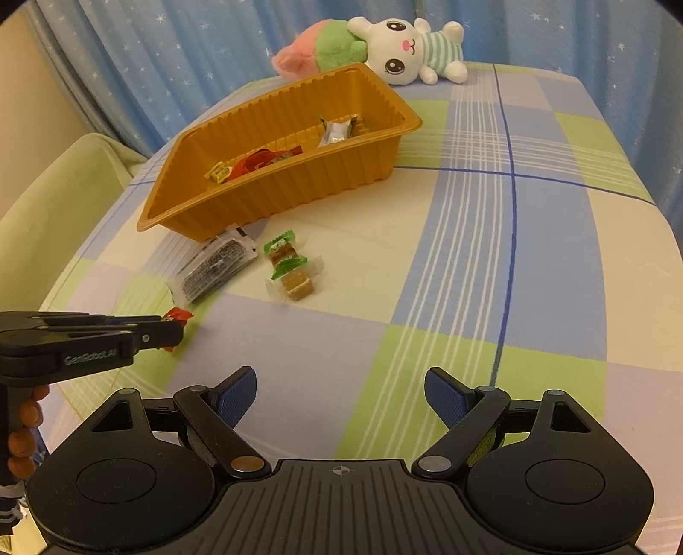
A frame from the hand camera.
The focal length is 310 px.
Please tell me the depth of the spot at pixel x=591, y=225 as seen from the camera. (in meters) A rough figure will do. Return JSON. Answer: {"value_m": 0.20}
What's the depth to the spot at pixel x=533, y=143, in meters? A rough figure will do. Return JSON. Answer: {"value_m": 0.27}
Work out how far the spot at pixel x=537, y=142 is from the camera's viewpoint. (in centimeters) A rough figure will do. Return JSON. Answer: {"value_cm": 27}
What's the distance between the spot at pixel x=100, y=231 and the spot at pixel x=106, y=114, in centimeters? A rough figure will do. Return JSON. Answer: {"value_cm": 108}
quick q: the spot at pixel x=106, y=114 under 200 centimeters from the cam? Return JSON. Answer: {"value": true}
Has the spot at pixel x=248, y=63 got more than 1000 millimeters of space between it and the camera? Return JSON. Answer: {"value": false}
